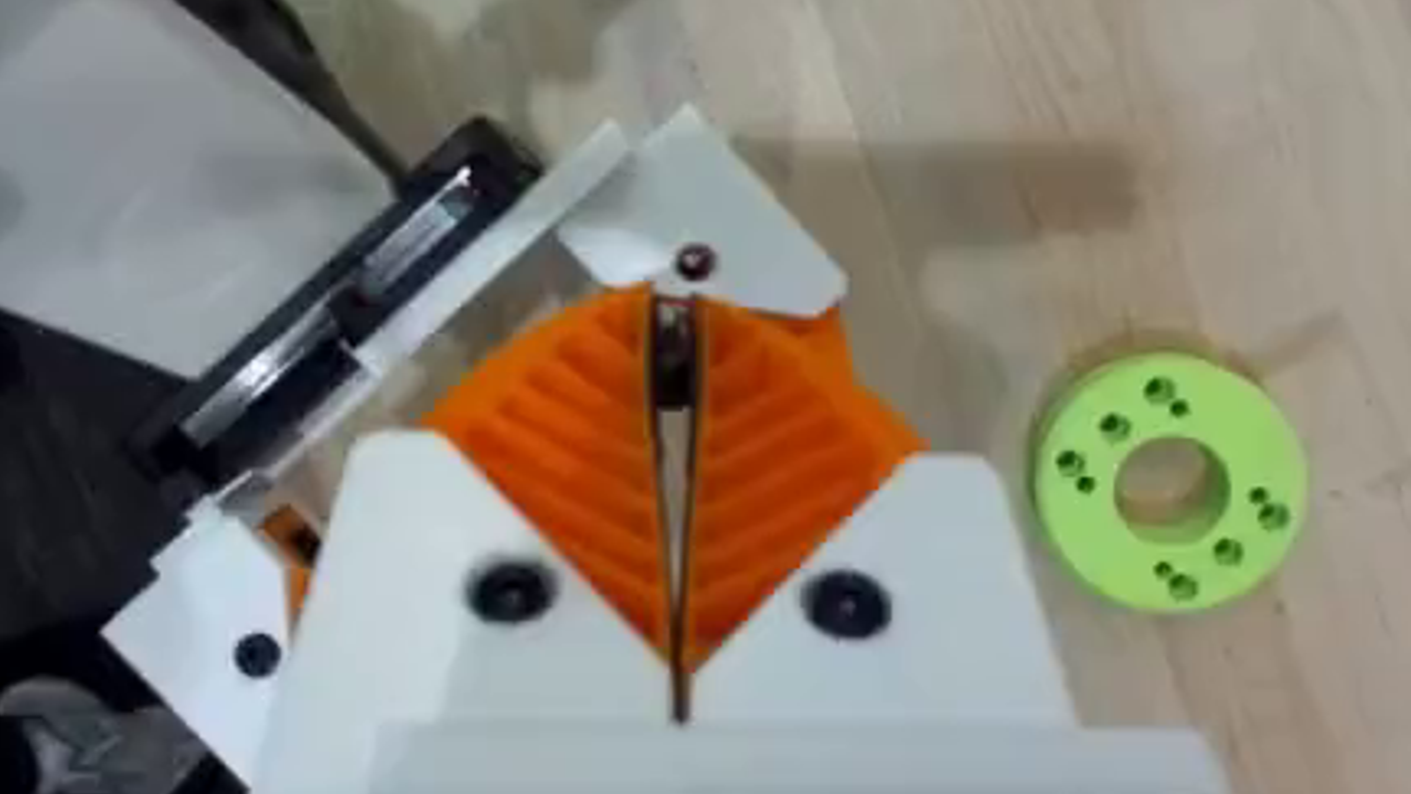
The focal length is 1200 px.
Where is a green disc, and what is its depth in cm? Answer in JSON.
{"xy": [1170, 566], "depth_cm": 41.0}
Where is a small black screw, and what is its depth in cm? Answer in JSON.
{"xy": [844, 599], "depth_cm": 13.5}
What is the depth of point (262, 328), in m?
0.24
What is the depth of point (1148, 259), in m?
0.41
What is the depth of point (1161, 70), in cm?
40.7
